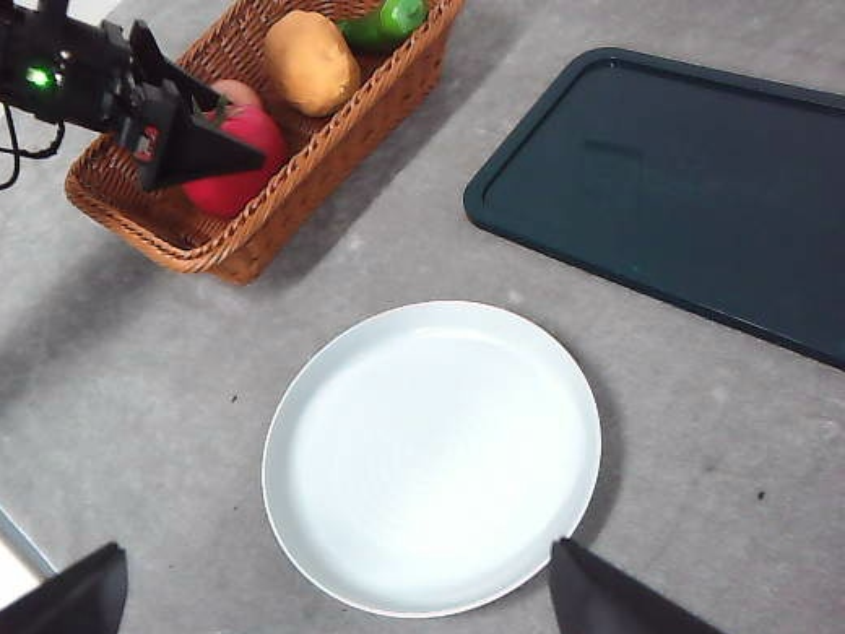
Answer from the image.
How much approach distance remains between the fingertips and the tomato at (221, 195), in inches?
17.0 inches
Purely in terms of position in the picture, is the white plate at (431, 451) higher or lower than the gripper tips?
higher
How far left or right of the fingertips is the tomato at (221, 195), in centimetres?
8.2 centimetres to the left
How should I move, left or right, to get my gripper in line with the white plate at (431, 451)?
right
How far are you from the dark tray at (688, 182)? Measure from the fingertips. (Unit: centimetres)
40.1 centimetres
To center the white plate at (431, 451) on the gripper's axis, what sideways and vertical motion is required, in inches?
2.0 inches to the right, 4.2 inches down
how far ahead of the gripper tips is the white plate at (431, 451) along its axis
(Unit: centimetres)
26.0 centimetres
